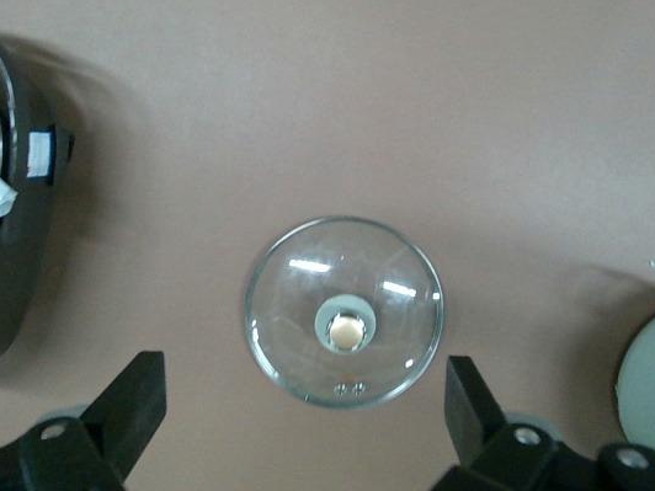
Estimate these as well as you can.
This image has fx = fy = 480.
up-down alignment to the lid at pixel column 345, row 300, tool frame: Down by 3.5 in.
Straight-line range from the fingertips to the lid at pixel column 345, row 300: 15.5 in.
